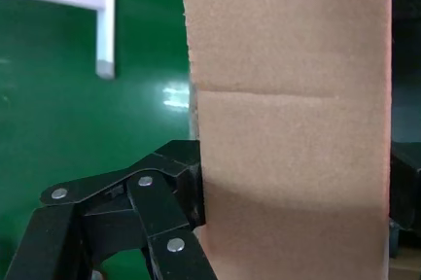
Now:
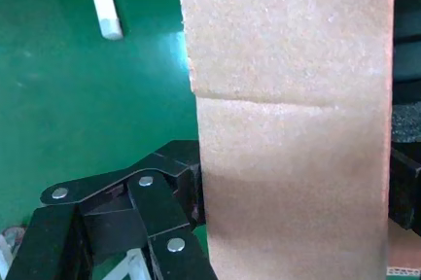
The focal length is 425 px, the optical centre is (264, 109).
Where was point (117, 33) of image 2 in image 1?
[109, 74]
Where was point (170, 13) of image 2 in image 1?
[160, 64]
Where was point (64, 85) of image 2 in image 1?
[48, 108]
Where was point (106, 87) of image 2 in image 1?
[86, 119]
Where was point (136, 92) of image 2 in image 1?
[113, 129]
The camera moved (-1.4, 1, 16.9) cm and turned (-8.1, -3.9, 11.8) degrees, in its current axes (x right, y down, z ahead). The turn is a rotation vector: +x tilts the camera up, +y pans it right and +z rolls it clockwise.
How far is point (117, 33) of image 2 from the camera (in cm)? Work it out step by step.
In image 1: (109, 74)
Lens distortion: small
Corrected for the turn = (109, 74) rotated by (8.1, 3.9, -11.8) degrees = (129, 44)
Parallax in x = 129 - 117 = 12 px
Pixels from centre = 129 - 264 = -135 px
Depth = (focal length * move right - pixels from centre * move ahead) / parallax = (425 * (-1.4) - (-135) * 16.9) / 12 = (-595 - (-2281.5)) / 12 = 1686.5 / 12 = 140.5 cm
